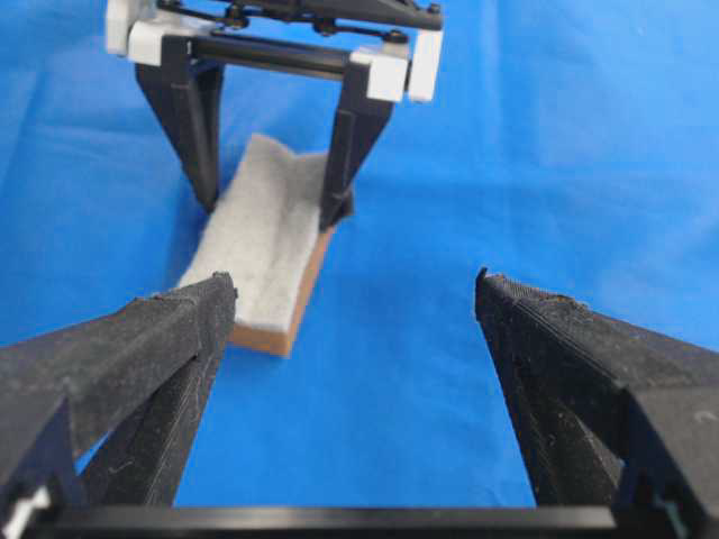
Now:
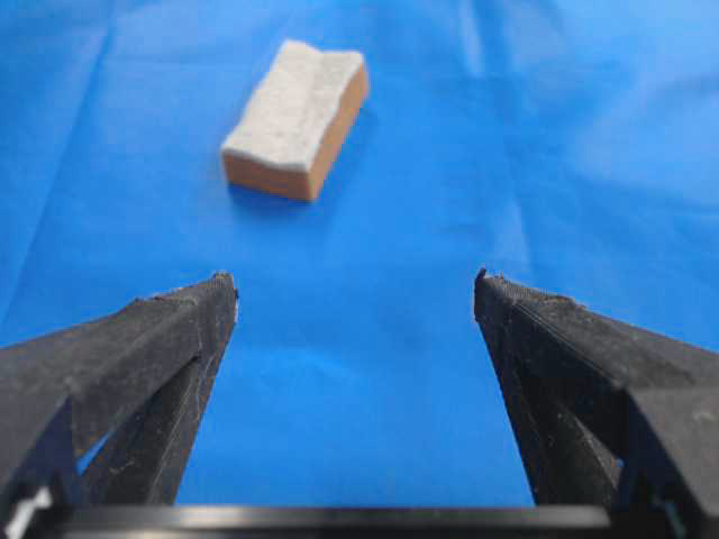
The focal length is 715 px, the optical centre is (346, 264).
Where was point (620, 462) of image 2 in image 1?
on the gripper
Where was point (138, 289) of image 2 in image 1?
hidden
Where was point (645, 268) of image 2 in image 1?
hidden
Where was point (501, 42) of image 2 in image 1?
[534, 127]
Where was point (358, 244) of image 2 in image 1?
[334, 441]
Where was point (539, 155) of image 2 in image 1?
hidden
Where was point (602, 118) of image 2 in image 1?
[650, 262]
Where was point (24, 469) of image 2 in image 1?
on the gripper
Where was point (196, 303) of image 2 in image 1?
on the gripper
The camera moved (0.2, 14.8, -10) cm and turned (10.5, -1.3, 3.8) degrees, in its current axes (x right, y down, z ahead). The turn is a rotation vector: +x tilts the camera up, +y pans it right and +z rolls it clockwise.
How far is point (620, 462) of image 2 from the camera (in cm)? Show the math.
Match in image 1: it moves with the camera, so can't triangulate
Depth: about 9.3 cm
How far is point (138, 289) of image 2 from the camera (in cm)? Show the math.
Match in image 1: hidden, so can't triangulate
Depth: about 38.2 cm
